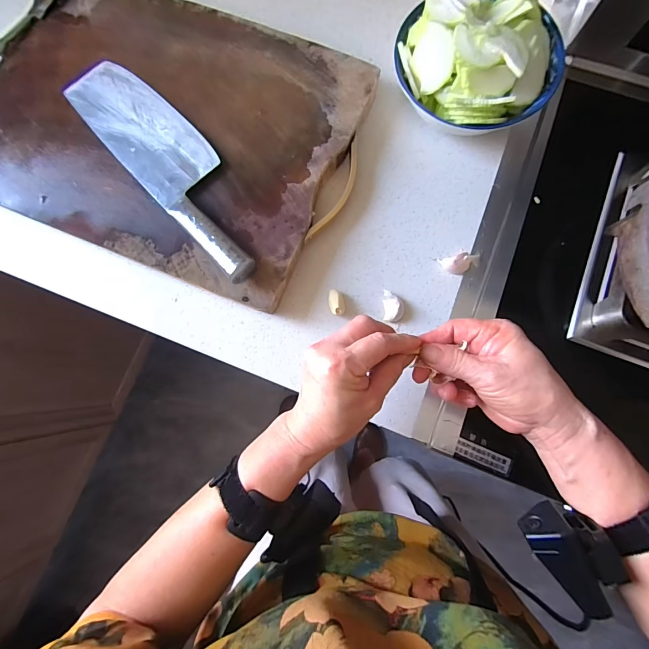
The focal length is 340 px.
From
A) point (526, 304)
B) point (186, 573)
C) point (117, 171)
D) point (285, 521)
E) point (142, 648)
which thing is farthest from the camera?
point (526, 304)

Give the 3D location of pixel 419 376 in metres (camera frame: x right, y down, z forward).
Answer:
(0.078, 0.043, 0.282)

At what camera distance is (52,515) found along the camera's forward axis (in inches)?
35.59

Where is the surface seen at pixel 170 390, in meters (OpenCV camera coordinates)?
(-0.490, 0.209, 1.099)

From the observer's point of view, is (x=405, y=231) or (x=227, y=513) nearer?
(x=227, y=513)

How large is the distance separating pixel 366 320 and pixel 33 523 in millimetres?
1073

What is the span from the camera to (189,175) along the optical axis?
370 mm

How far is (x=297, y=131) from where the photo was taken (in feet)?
1.260

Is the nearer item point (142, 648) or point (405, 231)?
point (142, 648)

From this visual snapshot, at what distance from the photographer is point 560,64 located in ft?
1.205

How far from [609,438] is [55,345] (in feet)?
3.059

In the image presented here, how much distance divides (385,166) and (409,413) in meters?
0.289

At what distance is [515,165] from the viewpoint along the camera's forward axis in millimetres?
407

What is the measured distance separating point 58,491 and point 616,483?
115.6cm

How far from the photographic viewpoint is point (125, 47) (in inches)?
15.90

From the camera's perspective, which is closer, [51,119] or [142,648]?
[142,648]

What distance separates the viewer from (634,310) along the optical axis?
33.0 centimetres

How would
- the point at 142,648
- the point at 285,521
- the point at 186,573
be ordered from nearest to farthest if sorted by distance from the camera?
the point at 142,648
the point at 186,573
the point at 285,521

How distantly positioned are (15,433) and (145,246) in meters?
0.671

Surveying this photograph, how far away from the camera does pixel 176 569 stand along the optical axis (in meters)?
0.249

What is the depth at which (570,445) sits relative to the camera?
0.244 meters

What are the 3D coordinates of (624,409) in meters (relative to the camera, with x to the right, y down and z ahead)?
(0.528, 0.149, 0.606)

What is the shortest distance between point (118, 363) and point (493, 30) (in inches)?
40.33
